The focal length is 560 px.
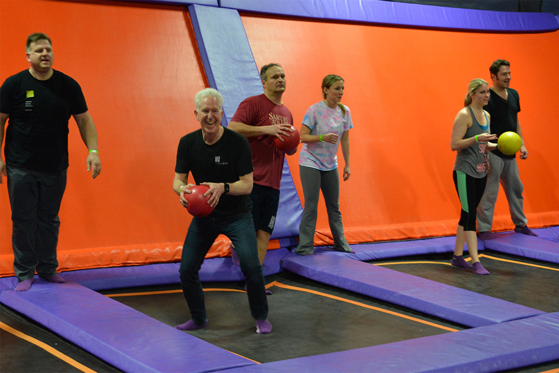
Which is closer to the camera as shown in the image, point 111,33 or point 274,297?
point 274,297

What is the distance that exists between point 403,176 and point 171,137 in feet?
8.70

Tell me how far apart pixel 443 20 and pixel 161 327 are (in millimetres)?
5991

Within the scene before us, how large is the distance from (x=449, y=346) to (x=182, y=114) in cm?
336

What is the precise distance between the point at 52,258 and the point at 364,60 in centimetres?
430

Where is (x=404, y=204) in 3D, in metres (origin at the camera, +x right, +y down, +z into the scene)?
(1.37, 0.20, 6.20)

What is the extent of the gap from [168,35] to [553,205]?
5.04 m

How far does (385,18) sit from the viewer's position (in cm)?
714

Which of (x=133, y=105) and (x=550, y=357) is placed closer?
(x=550, y=357)

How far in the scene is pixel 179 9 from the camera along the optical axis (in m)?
5.91

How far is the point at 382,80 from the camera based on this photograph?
266 inches

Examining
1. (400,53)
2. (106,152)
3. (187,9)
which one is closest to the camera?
(106,152)

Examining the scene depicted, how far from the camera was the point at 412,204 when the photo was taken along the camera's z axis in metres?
6.24

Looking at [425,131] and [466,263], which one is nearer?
[466,263]

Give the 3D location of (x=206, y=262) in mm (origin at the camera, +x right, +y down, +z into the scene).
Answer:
(-615, 640, 4719)

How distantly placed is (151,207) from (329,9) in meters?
3.49

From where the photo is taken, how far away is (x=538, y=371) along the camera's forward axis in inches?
118

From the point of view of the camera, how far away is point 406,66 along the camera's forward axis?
22.9 ft

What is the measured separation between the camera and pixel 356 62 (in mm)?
6703

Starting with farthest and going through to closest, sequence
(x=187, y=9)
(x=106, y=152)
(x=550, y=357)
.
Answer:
(x=187, y=9), (x=106, y=152), (x=550, y=357)

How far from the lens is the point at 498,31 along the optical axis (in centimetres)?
784

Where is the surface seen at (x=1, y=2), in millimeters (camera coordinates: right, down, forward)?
(-2443, -1618, 4938)

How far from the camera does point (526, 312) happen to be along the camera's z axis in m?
3.67
